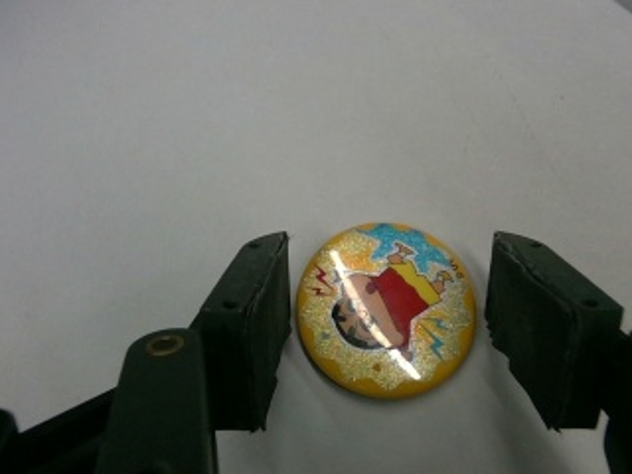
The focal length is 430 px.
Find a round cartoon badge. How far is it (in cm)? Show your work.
Pixel: (386, 301)
Endpoints: (299, 311), (474, 311)
Size in the image = 474 − 299 = 175 px
Physical size ≈ 4.3 cm
Distance = focal length × physical size ÷ size in the image = 430 × 4.3 ÷ 175 = 10.6 cm
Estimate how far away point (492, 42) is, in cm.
14.8
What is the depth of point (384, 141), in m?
0.131
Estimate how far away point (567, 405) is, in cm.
6.7
